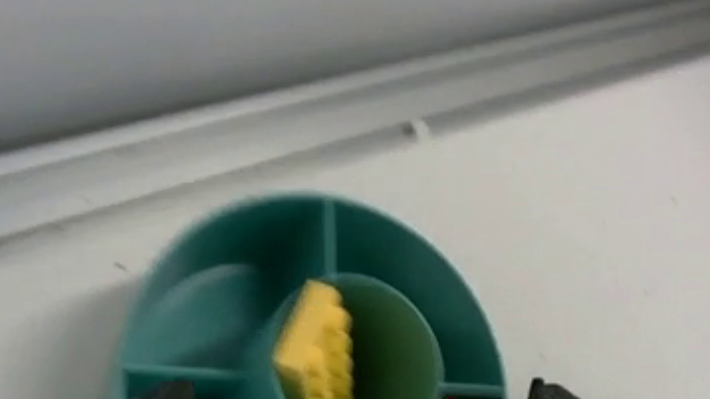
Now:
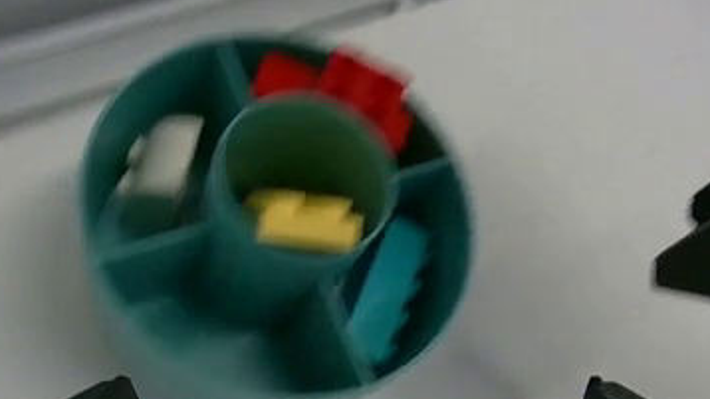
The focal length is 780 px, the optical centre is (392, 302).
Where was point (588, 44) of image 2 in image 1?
[593, 181]
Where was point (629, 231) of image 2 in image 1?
[629, 374]
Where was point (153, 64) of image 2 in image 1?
[201, 226]
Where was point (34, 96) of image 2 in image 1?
[45, 213]
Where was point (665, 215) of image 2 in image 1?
[662, 358]
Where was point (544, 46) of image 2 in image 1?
[553, 182]
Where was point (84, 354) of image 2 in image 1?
out of view
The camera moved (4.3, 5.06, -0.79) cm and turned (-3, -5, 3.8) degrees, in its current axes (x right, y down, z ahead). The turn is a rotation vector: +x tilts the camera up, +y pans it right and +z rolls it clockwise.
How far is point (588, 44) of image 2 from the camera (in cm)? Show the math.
In image 1: (593, 181)
Lens distortion: small
Corrected for the turn = (593, 181) rotated by (3, 5, -3.8) degrees = (660, 119)
Disparity in y = 119 - 44 = 75 px
Pixels from centre = 119 - 302 = -183 px
Depth = (focal length * move down - pixels from centre * move ahead) / disparity = (780 * 5.06 - (-183) * (-0.79)) / 75 = (3946.8 - 144.57) / 75 = 3802.23 / 75 = 50.7 cm
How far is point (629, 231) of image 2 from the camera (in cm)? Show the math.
In image 1: (629, 374)
Lens distortion: small
Corrected for the turn = (629, 374) rotated by (3, 5, -3.8) degrees = (708, 316)
Disparity in y = 316 - 231 = 85 px
Pixels from centre = 316 - 302 = 14 px
Depth = (focal length * move down - pixels from centre * move ahead) / disparity = (780 * 5.06 - 14 * (-0.79)) / 85 = (3946.8 - (-11.06)) / 85 = 3957.86 / 85 = 46.6 cm
